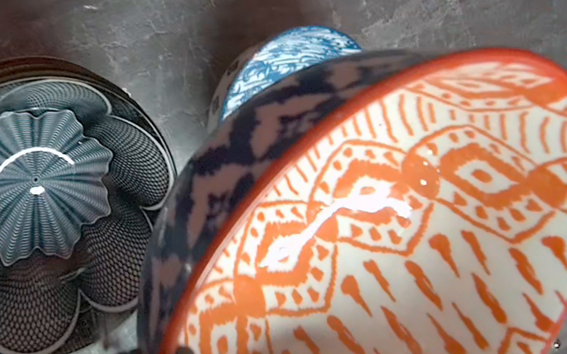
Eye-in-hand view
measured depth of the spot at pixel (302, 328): 7 in
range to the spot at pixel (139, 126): 8 in
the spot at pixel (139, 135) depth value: 8 in
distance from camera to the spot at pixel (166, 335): 3 in
